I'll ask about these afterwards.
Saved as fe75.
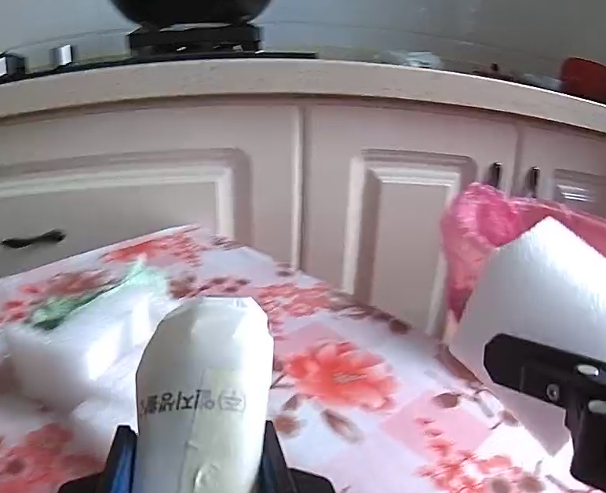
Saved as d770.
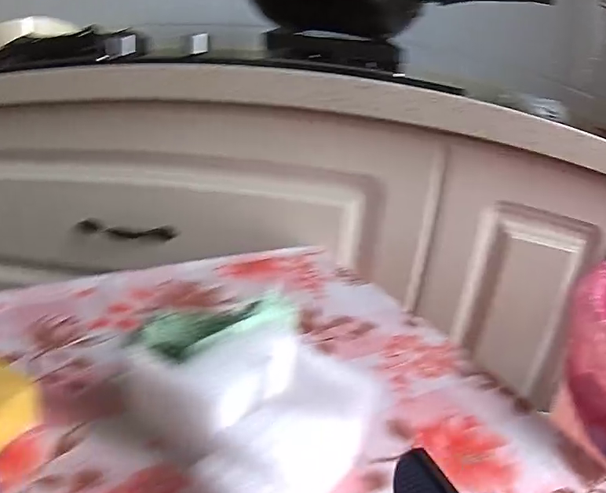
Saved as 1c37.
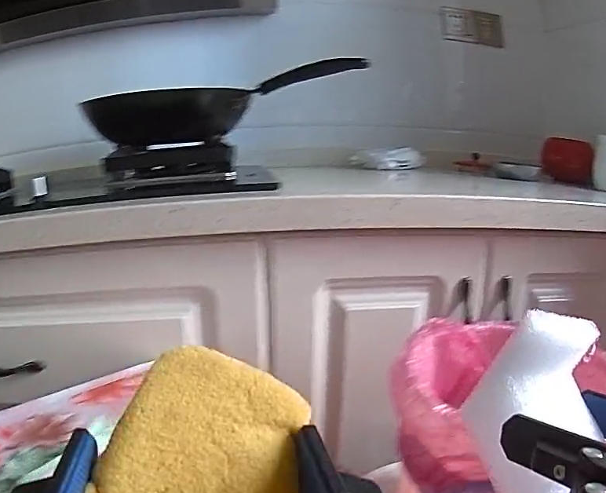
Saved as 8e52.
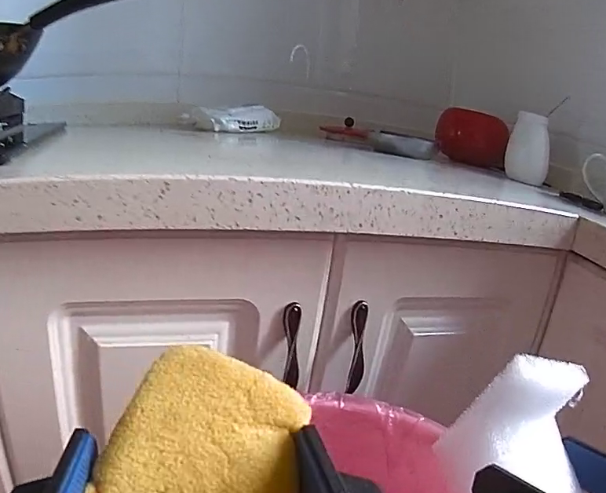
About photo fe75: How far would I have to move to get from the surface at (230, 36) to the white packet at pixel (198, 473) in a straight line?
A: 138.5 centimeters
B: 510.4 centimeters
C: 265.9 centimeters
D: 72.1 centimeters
D
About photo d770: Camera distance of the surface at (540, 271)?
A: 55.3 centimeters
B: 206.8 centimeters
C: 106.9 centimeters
A
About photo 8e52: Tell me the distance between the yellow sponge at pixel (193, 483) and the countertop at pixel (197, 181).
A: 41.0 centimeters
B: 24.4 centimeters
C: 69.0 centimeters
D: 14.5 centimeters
B
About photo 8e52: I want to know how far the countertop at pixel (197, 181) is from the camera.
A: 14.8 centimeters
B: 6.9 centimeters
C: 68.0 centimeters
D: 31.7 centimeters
D
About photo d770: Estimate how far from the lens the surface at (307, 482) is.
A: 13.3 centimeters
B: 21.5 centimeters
B
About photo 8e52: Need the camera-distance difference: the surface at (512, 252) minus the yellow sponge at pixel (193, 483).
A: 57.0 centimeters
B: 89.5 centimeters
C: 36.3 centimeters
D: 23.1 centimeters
C
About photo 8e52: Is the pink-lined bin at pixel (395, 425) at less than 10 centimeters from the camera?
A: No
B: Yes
A
